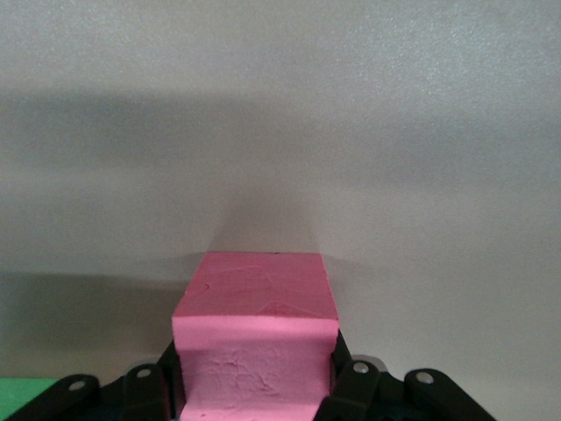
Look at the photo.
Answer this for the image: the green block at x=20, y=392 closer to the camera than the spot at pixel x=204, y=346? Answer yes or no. no
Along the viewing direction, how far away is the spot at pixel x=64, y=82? 144 mm
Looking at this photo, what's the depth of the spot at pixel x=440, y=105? 148 mm
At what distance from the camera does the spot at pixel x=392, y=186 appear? 160 mm
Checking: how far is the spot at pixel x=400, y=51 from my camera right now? 141 mm
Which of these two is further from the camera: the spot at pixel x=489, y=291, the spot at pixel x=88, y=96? the spot at pixel x=489, y=291
